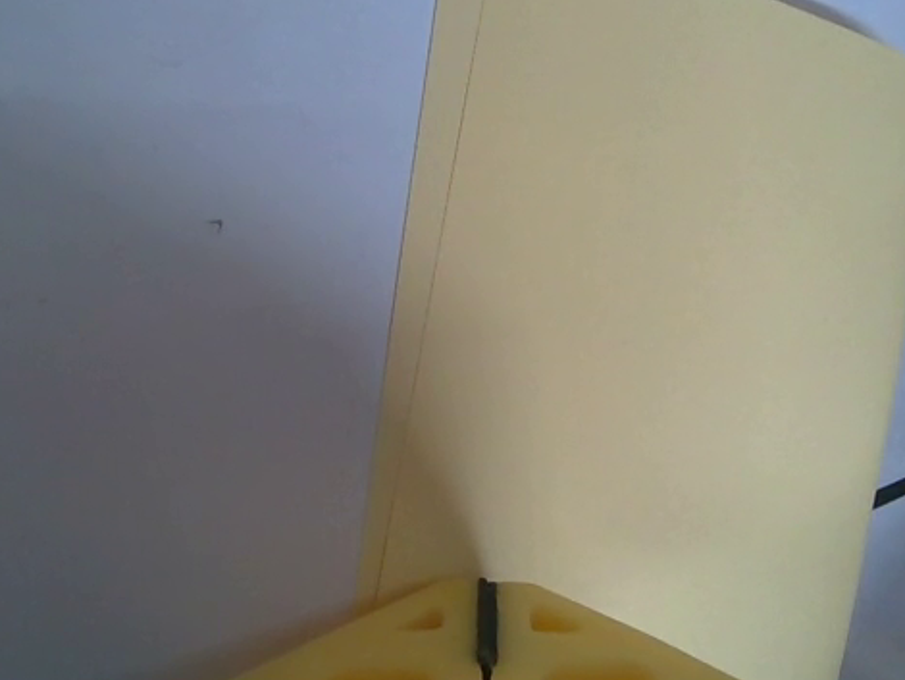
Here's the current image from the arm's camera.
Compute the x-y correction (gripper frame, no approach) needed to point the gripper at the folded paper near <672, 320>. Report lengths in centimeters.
To line the gripper up with the folded paper near <672, 320> in its own frame, it should move 2.7 cm to the right and 2.7 cm up.

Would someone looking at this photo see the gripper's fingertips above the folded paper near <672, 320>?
No.

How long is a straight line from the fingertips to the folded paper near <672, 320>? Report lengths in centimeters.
The straight-line distance between the gripper tips and the folded paper near <672, 320> is 4.9 cm.

